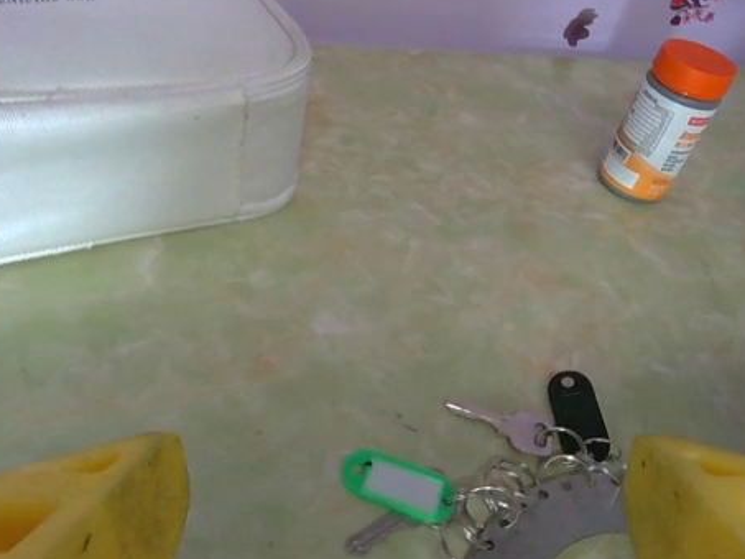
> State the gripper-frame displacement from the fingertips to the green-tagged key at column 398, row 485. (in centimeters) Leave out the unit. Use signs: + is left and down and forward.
(0.3, 15.4, 11.3)
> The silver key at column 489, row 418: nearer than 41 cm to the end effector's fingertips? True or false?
True.
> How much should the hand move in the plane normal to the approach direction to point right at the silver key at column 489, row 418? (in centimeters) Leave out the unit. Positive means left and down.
(-3.9, 15.6)
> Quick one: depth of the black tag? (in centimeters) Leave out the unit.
31.7
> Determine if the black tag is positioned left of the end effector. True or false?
False.
